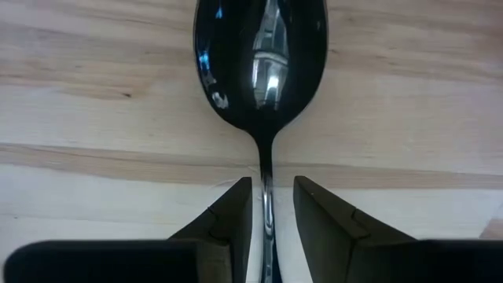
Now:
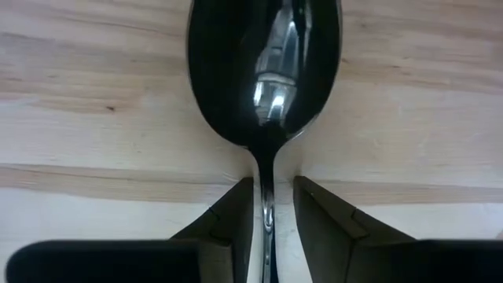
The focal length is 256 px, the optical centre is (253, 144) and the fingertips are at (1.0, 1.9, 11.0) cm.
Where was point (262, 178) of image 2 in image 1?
[262, 162]
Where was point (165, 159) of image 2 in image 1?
[174, 142]
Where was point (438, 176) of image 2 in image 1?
[427, 162]
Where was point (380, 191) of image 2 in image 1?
[372, 176]
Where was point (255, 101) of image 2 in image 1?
[253, 83]
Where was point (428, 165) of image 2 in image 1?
[417, 151]
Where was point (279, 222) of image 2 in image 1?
[278, 206]
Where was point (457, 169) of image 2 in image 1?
[445, 155]
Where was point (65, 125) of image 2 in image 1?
[87, 110]
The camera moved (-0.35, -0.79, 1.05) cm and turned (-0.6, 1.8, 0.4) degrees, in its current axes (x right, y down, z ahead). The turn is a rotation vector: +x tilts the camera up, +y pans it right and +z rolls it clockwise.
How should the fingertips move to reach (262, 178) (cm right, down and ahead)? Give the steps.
Same point in image 1: (262, 162)
Lens distortion: small
Without the rotation = (262, 162) rotated by (0.6, -1.8, -0.4) degrees = (254, 159)
Parallax in y = 159 - 178 = -19 px
Pixels from centre = 159 - 144 = 15 px
Depth = (focal length * move down - pixels from centre * move ahead) / parallax = (256 * (-0.79) - 15 * 1.05) / (-19) = (-202.24 - 15.75) / (-19) = -217.99 / (-19) = 11.5 cm
Right of the camera = (x - centre x) * depth / focal length = (262 - 253) * 11.5 / 256 = 0.4 cm
Down from the camera = (y - centre y) * depth / focal length = (178 - 144) * 11.5 / 256 = 1.5 cm
From the fingertips = (right, down, depth) - fingertips = (0.4, 1.5, 11.5) - (1.0, 1.9, 11.0) = (-0.6, -0.4, 0.5) cm
Between the fingers? maybe
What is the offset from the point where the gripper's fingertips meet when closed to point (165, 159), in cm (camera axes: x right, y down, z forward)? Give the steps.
Same point in image 1: (174, 142)
Lens distortion: small
Without the rotation = (174, 142) rotated by (0.6, -1.8, -0.4) degrees = (165, 140)
Parallax in y = 140 - 159 = -19 px
Pixels from centre = 140 - 144 = -4 px
Depth = (focal length * move down - pixels from centre * move ahead) / parallax = (256 * (-0.79) - (-4) * 1.05) / (-19) = (-202.24 - (-4.2)) / (-19) = -198.04 / (-19) = 10.4 cm
Right of the camera = (x - centre x) * depth / focal length = (165 - 253) * 10.4 / 256 = -3.6 cm
Down from the camera = (y - centre y) * depth / focal length = (159 - 144) * 10.4 / 256 = 0.6 cm
From the fingertips = (right, down, depth) - fingertips = (-3.6, 0.6, 10.4) - (1.0, 1.9, 11.0) = (-4.6, -1.3, -0.6) cm
Between the fingers? maybe
